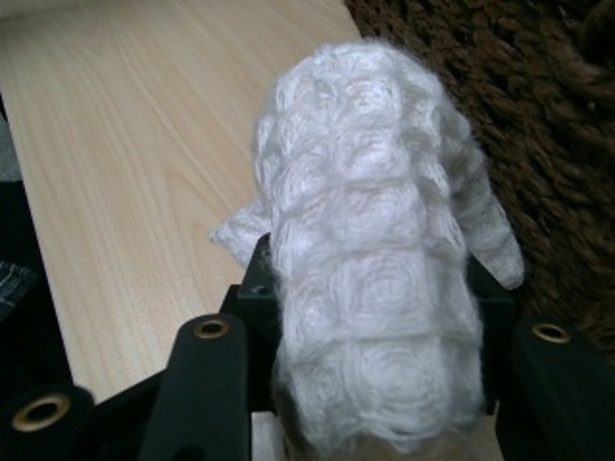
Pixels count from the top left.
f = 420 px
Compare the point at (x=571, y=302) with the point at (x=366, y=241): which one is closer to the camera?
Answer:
point at (x=366, y=241)
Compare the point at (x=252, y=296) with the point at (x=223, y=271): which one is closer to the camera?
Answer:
point at (x=252, y=296)
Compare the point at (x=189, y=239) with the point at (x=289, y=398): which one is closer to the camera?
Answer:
point at (x=289, y=398)
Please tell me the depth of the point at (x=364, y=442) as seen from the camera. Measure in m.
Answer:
0.062
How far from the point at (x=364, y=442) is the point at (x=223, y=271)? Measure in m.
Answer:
0.124
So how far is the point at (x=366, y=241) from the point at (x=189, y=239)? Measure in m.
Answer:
0.138
